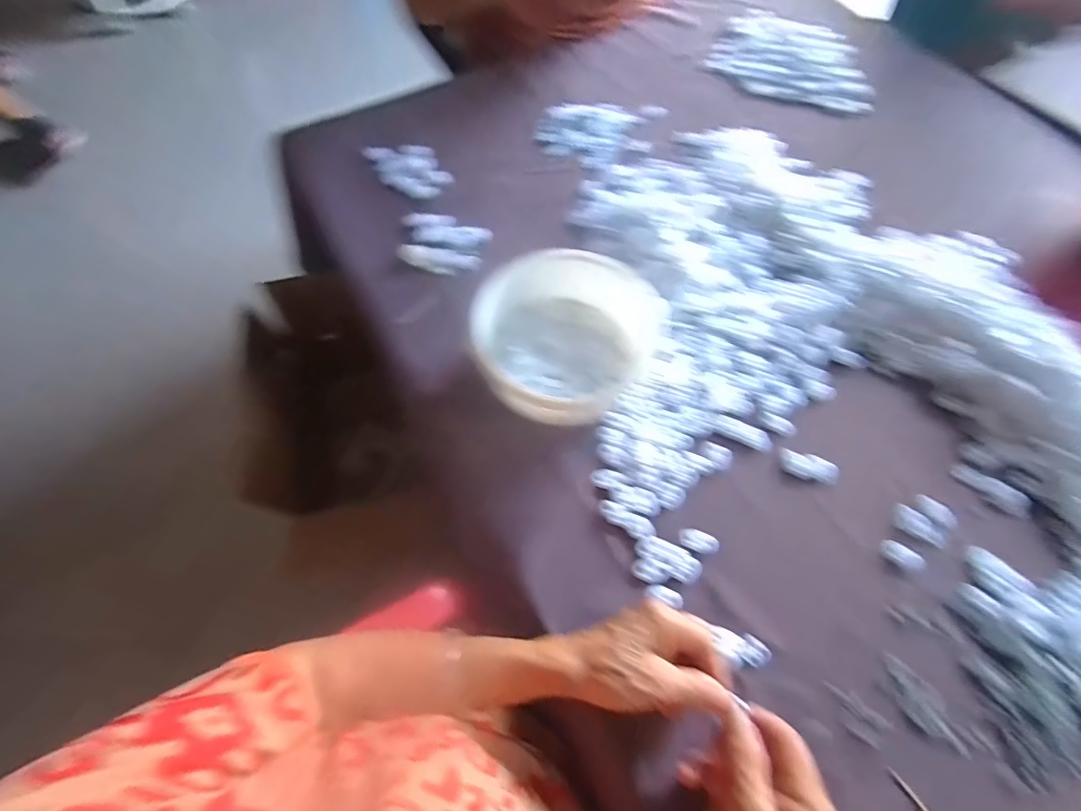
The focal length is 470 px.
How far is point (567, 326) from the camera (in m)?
0.43
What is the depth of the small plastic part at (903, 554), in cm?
40.9
